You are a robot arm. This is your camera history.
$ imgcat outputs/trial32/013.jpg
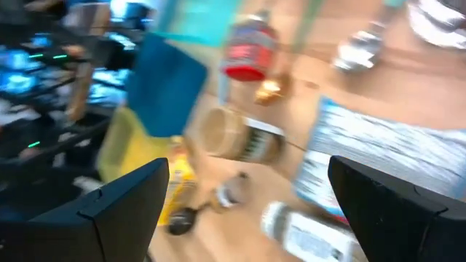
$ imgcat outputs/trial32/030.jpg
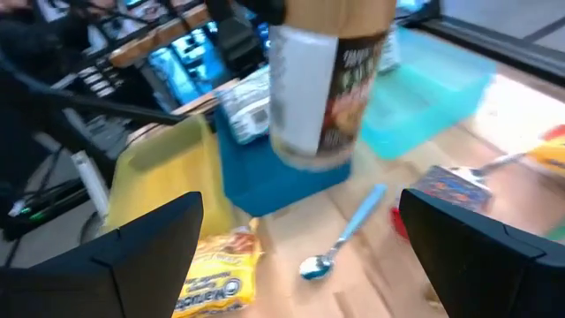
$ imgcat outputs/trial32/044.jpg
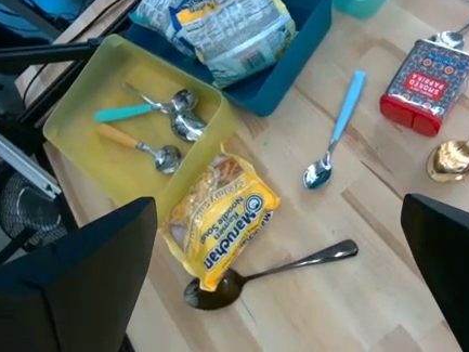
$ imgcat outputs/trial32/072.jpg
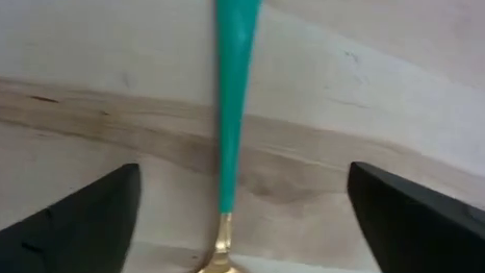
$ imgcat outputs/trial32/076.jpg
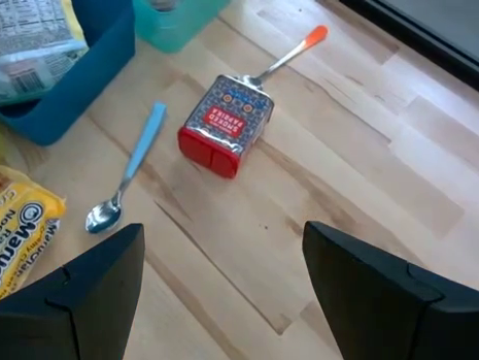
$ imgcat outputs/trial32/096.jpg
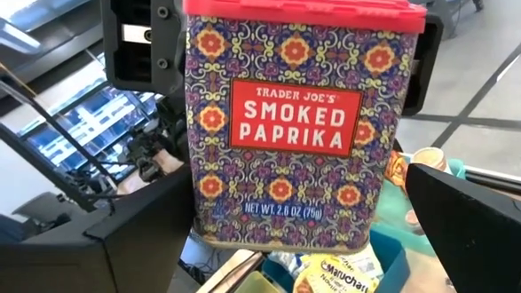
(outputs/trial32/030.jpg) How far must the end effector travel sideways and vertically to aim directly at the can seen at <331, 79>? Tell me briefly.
I'd say 1.2 cm right and 4.2 cm up.
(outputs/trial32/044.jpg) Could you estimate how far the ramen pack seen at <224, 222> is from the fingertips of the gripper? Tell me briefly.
Roughly 29.4 cm.
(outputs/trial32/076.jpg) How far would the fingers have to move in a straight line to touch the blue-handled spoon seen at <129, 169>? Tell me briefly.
Around 25.5 cm to the blue-handled spoon seen at <129, 169>.
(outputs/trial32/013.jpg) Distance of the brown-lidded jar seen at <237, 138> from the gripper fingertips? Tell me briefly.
I estimate 14.3 cm.
